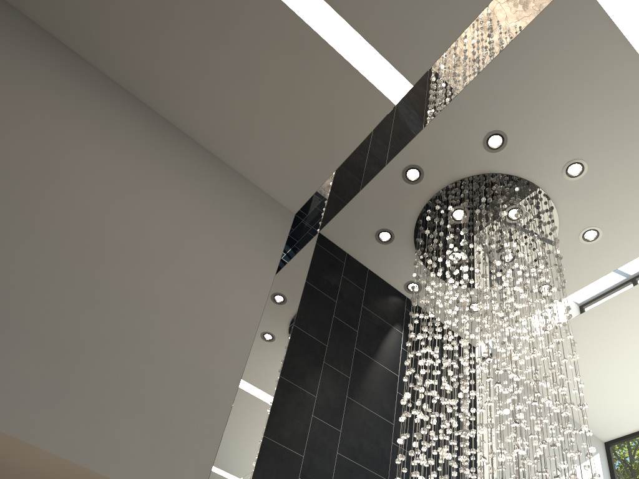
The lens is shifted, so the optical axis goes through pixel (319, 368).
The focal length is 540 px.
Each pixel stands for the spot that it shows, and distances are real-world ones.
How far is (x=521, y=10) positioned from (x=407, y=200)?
5.43 feet

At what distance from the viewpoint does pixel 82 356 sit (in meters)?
3.33

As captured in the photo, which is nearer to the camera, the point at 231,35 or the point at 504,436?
the point at 231,35

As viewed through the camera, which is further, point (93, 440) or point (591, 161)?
point (591, 161)

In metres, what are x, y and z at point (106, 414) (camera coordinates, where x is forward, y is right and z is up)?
(3.26, -1.29, -0.28)

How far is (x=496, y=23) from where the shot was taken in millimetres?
3741

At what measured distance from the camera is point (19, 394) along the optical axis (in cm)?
301

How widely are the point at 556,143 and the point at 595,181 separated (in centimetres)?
51

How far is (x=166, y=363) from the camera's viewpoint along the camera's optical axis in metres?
3.67

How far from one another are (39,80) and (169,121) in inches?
41.0

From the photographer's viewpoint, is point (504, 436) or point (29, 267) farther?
point (504, 436)

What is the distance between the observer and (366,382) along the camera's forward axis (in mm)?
4847

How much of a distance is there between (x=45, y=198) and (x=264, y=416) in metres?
2.12

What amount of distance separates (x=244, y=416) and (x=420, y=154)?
267cm

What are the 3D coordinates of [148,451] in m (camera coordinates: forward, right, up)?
(3.33, -1.05, -0.51)

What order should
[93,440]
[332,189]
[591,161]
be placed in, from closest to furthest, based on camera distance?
1. [93,440]
2. [591,161]
3. [332,189]

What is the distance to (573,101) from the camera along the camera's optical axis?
4047mm

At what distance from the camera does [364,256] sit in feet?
18.1

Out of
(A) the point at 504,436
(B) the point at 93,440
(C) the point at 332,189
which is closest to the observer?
(B) the point at 93,440

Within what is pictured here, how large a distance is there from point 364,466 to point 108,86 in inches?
149

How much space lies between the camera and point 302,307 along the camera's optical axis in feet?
15.6

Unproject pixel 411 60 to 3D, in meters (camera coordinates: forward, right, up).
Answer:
(4.02, 0.69, 2.30)

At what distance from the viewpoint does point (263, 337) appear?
14.2ft
